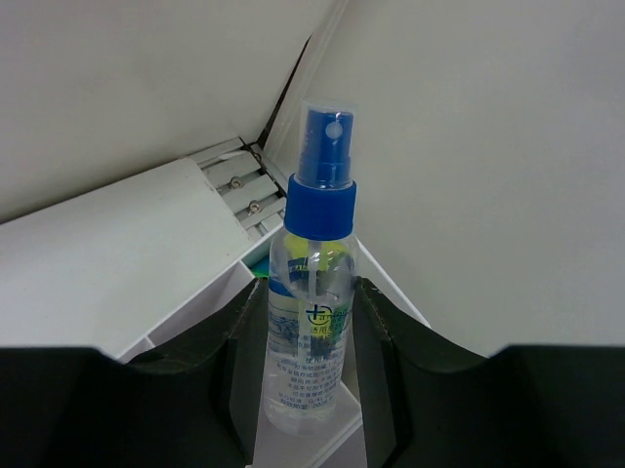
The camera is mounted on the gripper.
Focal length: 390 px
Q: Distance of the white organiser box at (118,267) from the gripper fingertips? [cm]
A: 18.3 cm
